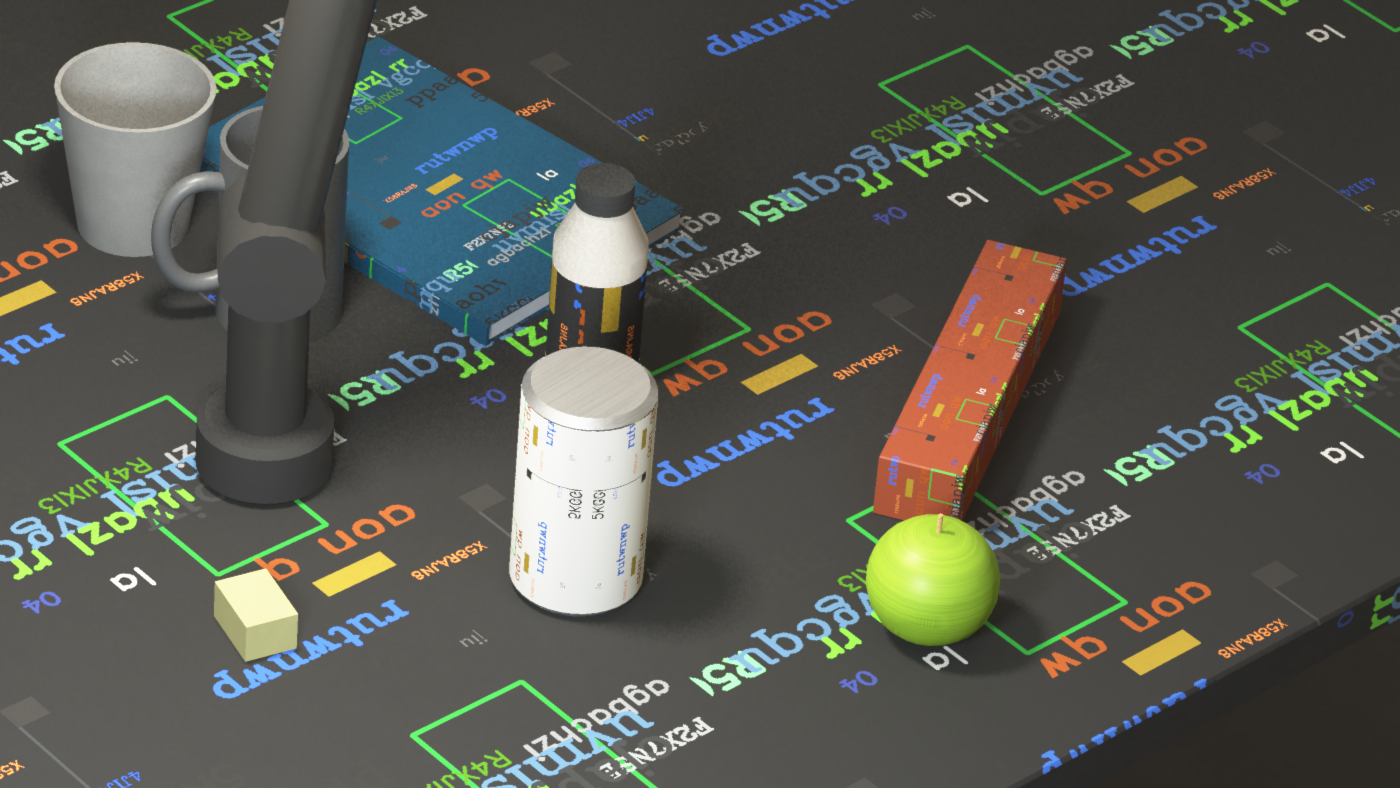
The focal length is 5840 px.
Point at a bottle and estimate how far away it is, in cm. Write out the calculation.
Location: (599, 266)
Edges: (552, 257), (646, 264)
Size in pixels = sqrt((646 - 552)**2 + (264 - 257)**2) = 94 px
Physical size ~ 4.8 cm
Depth = focal length * physical size / size in pixels = 5840 * 4.8 / 94 = 298.2 cm
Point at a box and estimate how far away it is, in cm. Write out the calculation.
Location: (970, 384)
Edges: (925, 364), (1014, 406)
Size in pixels = sqrt((1014 - 925)**2 + (406 - 364)**2) = 98 px
Physical size ~ 5.1 cm
Depth = focal length * physical size / size in pixels = 5840 * 5.1 / 98 = 303.9 cm
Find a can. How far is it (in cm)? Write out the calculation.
Location: (583, 480)
Edges: (574, 615), (592, 347)
Size in pixels = sqrt((592 - 574)**2 + (615 - 347)**2) = 269 px
Physical size ~ 13.4 cm
Depth = focal length * physical size / size in pixels = 5840 * 13.4 / 269 = 290.9 cm
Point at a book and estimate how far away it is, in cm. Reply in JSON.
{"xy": [456, 195], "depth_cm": 312.8}
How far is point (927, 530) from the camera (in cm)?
284.5
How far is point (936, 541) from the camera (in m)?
2.84
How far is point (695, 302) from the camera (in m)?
3.09
